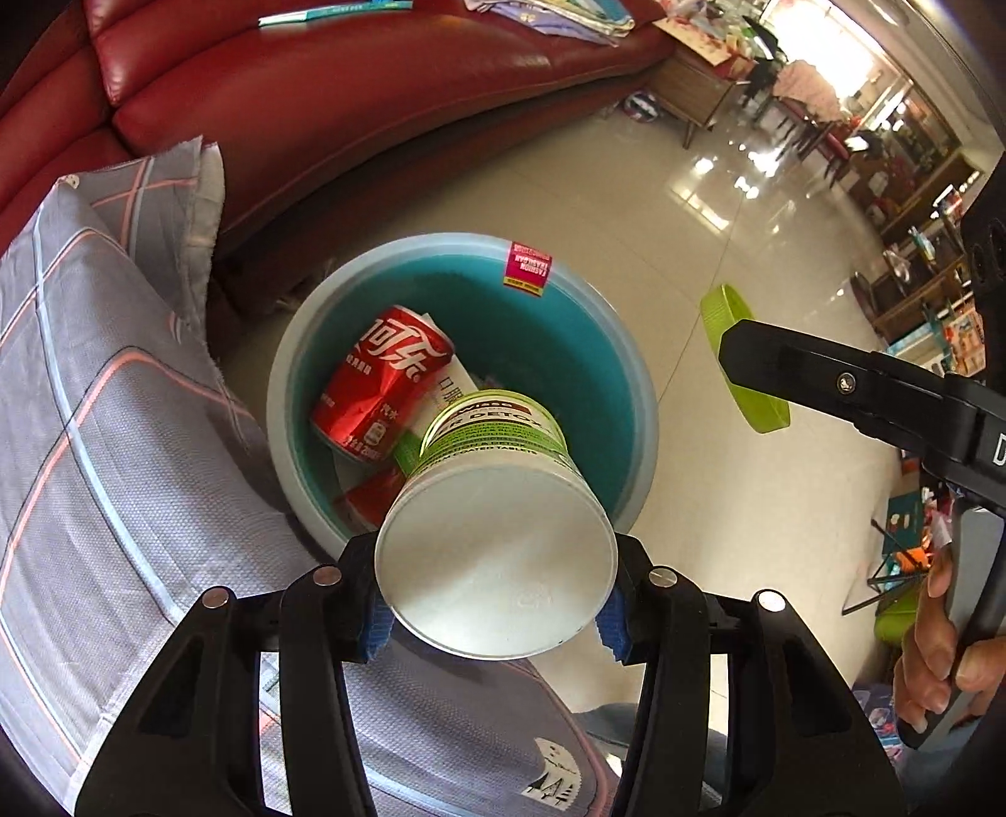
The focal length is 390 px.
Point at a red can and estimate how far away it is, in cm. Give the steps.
Pixel: (364, 406)
Endpoints: (339, 448), (422, 319)
Size in pixels = sqrt((422 - 339)^2 + (448 - 319)^2) = 153 px
Actual size ≈ 9.0 cm
Depth = focal length * actual size / size in pixels = 390 * 9.0 / 153 = 22.9 cm
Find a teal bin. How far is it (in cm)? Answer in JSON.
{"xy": [564, 350], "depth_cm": 29.7}
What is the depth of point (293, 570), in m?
0.12
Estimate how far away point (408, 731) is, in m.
0.10
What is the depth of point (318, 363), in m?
0.22
